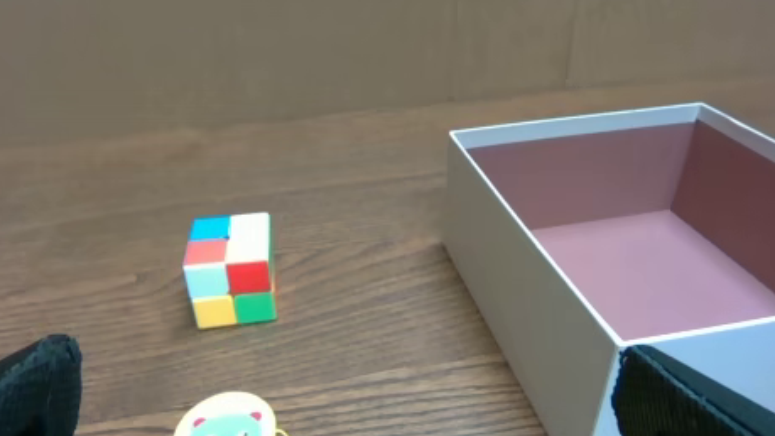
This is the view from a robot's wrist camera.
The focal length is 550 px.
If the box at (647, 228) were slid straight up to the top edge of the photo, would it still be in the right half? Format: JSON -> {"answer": "yes"}
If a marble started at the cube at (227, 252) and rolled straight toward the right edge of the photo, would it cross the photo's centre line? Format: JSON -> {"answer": "yes"}
